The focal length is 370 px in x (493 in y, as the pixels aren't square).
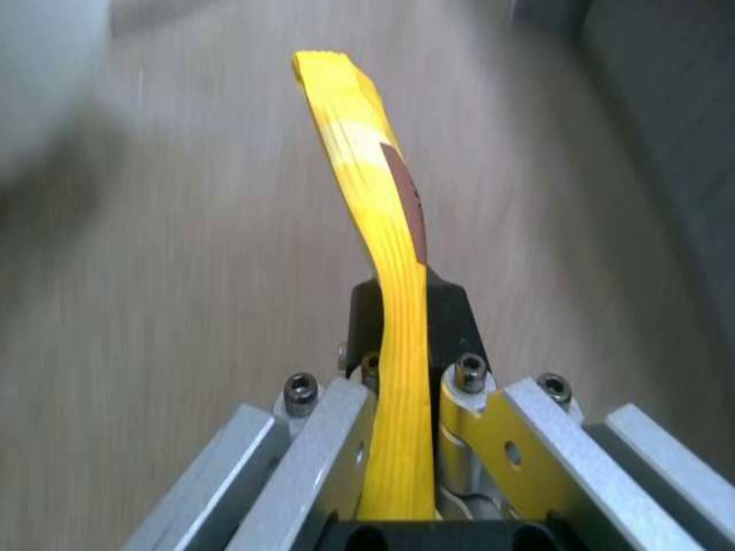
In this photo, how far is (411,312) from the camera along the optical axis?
110mm
